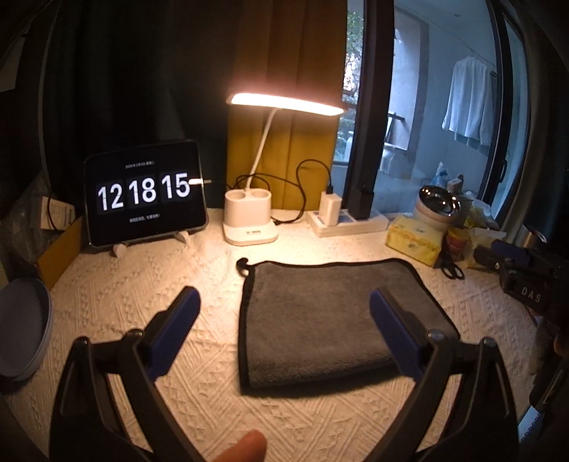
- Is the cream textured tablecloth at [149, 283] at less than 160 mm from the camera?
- no
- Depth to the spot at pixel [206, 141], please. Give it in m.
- It's roughly 0.408 m from the lens.
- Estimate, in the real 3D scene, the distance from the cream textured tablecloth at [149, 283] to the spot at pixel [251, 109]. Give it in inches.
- Straight line: 14.0 in.
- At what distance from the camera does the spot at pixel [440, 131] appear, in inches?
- It's roughly 67.4 in from the lens.
